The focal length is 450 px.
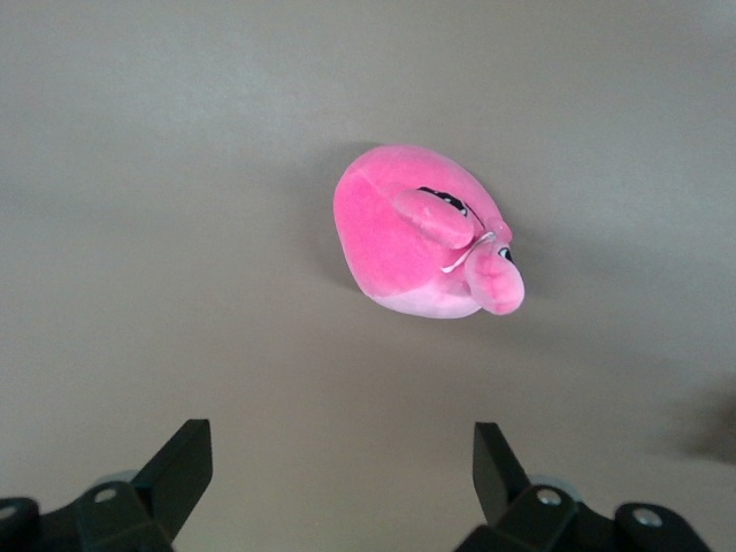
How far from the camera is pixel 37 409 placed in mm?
576

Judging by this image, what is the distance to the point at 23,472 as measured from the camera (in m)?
0.604

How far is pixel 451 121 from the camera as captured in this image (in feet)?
1.538

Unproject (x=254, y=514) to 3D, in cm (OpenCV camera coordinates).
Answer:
(-16.0, 31.9, 60.5)

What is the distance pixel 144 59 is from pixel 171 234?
18.5 cm

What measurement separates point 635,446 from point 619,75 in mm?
442

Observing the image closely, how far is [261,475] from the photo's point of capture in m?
0.588

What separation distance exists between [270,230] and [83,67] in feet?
0.848

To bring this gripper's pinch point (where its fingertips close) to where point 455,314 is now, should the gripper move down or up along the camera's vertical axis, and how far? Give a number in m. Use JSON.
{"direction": "up", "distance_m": 0.031}

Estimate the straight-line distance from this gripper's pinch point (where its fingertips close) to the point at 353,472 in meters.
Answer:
0.457

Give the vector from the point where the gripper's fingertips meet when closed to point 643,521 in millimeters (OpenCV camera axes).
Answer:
(68, -11, -70)

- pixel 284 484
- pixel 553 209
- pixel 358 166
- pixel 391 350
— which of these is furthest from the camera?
pixel 284 484

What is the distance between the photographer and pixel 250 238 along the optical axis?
507 millimetres

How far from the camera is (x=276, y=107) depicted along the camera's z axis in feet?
1.543

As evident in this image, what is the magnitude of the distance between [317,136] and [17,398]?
51.5cm

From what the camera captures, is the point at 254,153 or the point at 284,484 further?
the point at 284,484

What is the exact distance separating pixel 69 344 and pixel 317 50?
460 millimetres

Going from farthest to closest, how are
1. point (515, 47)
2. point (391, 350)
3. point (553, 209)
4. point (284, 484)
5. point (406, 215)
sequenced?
1. point (284, 484)
2. point (391, 350)
3. point (553, 209)
4. point (515, 47)
5. point (406, 215)

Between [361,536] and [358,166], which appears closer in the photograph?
[358,166]

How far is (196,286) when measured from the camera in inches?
20.64

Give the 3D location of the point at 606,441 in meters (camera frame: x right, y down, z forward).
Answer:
(0.297, 0.202, 0.558)

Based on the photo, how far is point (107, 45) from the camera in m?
0.462

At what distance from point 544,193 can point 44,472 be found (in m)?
0.737

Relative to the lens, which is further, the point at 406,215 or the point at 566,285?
the point at 566,285

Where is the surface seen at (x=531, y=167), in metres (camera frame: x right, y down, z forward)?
(0.172, -0.122, 0.478)

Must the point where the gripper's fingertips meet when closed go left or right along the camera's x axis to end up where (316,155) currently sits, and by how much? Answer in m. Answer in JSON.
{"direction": "left", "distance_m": 0.049}

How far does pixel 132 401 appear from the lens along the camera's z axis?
1.861ft
